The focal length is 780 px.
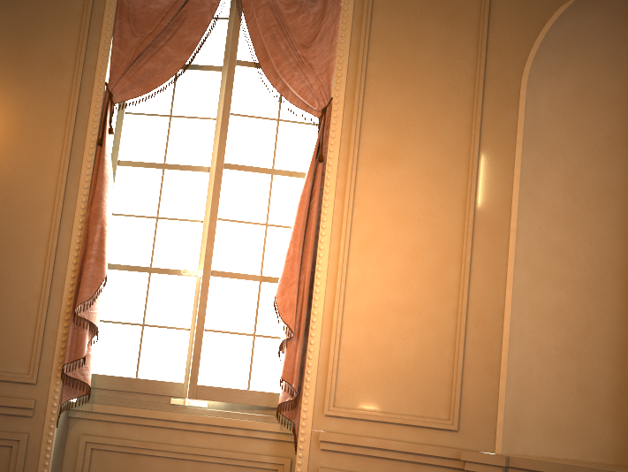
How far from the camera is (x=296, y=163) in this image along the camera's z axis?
454 cm

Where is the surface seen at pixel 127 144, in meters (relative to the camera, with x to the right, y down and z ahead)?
(-1.11, -0.54, 4.69)

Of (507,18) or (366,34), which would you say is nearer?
(507,18)

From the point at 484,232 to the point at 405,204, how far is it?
0.45m

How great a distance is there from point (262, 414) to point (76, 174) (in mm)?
1694

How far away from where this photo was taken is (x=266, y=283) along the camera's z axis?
440 centimetres

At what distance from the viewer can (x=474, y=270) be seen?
3.83 metres

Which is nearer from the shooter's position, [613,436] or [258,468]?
[613,436]

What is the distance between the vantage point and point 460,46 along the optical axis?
4.14 meters

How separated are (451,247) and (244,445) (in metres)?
1.58

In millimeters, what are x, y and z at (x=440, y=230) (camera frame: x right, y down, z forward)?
(637, -27, 3965)

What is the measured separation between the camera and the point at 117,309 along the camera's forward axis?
14.8ft

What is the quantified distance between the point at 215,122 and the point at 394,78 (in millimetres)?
1096

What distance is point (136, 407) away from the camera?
4.35 m

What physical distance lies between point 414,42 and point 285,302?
1.55m

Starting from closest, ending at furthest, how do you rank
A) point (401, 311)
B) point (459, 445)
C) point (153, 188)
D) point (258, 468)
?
1. point (459, 445)
2. point (401, 311)
3. point (258, 468)
4. point (153, 188)

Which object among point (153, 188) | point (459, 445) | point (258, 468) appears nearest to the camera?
point (459, 445)

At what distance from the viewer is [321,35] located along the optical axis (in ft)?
14.5

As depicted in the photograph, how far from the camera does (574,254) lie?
3915 mm

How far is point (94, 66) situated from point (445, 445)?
2.83 meters

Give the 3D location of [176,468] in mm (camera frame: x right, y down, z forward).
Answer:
(-767, 1290, 4288)

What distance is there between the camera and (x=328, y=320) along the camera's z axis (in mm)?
4092

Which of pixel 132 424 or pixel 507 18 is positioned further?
pixel 132 424
